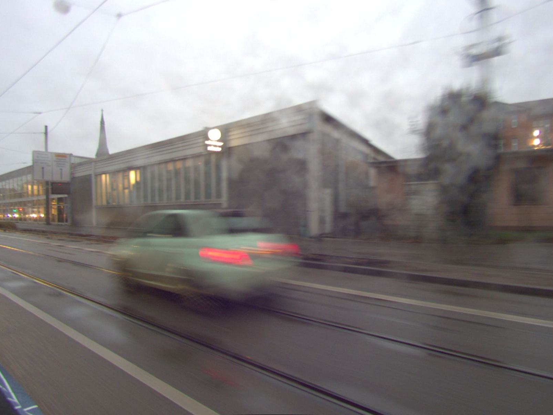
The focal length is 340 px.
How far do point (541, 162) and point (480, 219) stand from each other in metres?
4.84

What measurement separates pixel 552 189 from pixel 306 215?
10088 millimetres

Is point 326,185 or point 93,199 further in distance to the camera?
point 93,199

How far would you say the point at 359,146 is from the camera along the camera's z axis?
2125 cm

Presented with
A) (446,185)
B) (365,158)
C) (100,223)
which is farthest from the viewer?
(100,223)

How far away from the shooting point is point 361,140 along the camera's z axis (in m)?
21.0

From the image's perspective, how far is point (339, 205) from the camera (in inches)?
705

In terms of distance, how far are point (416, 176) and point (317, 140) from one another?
17.7ft

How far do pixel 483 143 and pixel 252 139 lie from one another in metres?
10.3

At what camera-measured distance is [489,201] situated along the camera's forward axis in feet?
37.7

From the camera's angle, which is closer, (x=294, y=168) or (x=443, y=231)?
(x=443, y=231)

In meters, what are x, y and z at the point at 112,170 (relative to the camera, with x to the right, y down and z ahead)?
(-13.49, -2.96, 28.25)

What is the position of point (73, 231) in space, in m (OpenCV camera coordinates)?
(-16.24, 1.86, 27.55)

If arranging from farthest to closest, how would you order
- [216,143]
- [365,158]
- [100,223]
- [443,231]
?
[100,223] > [365,158] > [216,143] > [443,231]

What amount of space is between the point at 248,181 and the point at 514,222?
39.9ft

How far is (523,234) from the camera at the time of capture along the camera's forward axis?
40.6 ft

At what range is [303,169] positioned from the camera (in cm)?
1546

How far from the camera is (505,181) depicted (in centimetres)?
1484

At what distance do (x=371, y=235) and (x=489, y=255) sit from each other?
20.4ft

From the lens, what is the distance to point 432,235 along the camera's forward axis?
1239cm

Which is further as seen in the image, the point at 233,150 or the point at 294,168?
the point at 233,150

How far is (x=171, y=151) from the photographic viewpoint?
22.5 meters

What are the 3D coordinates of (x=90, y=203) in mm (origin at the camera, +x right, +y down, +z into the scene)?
(-16795, -353, 31144)
